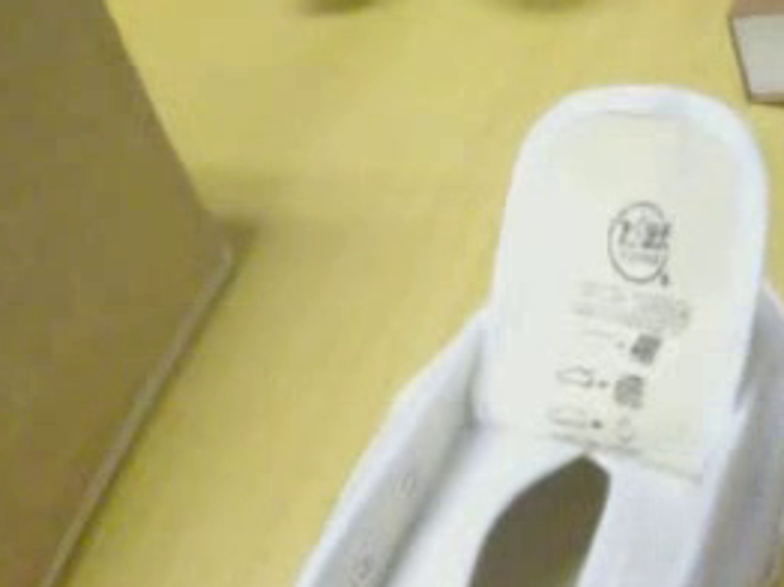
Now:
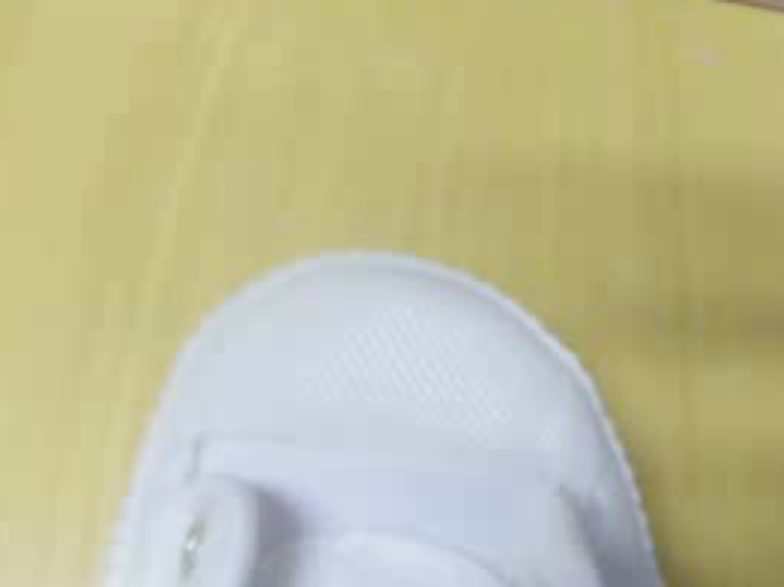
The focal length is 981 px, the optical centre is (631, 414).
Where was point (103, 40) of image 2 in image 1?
out of view
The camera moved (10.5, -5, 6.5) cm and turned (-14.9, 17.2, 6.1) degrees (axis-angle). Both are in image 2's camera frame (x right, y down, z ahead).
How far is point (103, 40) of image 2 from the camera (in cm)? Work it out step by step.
Same point in image 1: out of view, so can't triangulate
Depth by eye ~ 21.2 cm
